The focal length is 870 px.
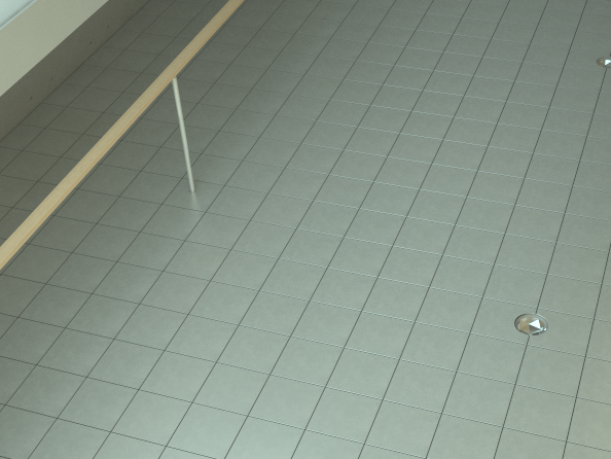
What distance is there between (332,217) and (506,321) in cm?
144

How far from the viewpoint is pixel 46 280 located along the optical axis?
553cm

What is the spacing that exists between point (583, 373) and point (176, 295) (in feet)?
7.91

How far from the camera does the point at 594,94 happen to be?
7.04 m

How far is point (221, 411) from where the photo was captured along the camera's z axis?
4.57m

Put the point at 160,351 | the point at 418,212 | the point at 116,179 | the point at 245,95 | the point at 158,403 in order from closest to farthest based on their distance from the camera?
the point at 158,403, the point at 160,351, the point at 418,212, the point at 116,179, the point at 245,95

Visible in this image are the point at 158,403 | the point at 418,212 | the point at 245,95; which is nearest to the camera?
the point at 158,403

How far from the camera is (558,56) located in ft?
24.8

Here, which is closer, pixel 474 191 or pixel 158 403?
pixel 158 403

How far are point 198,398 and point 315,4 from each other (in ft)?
15.9

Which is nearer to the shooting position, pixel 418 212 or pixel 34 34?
pixel 34 34

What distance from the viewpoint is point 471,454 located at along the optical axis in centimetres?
424

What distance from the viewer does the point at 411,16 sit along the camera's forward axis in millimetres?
8240

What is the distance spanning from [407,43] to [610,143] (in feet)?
6.84

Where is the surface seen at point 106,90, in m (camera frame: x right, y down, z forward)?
(-1.58, -1.05, 7.45)

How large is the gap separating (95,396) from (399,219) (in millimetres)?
2315

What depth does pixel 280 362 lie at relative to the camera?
15.9ft

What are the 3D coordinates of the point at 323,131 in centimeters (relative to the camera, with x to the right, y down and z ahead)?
(13, -69, 680)

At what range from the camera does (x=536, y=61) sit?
7498mm

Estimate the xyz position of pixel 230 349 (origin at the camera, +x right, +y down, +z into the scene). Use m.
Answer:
(-0.42, 0.67, 4.95)

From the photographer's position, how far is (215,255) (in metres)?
5.65

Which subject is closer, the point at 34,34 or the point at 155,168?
the point at 34,34

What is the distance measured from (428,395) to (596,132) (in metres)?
2.92
